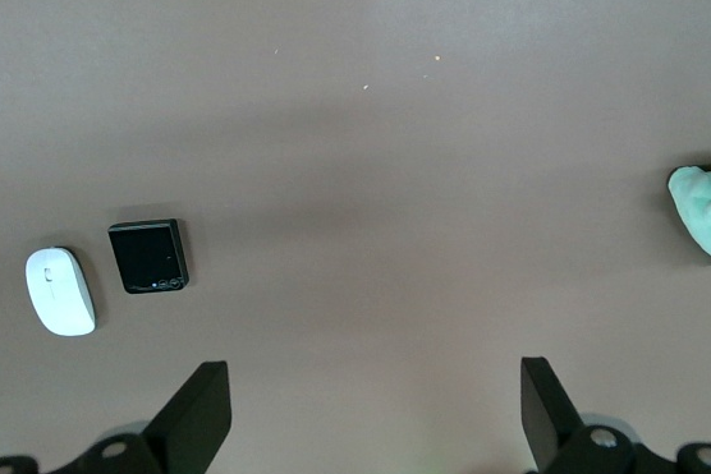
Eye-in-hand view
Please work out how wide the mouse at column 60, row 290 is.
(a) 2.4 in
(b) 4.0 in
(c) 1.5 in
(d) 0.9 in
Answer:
a
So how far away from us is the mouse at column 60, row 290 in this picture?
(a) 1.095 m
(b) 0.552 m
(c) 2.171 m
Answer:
b
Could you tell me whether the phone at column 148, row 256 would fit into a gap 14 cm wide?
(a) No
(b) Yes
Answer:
b
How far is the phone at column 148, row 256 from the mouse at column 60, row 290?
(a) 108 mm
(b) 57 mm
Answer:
a
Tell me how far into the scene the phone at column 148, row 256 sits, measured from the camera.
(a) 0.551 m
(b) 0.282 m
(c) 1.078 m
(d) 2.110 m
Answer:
a
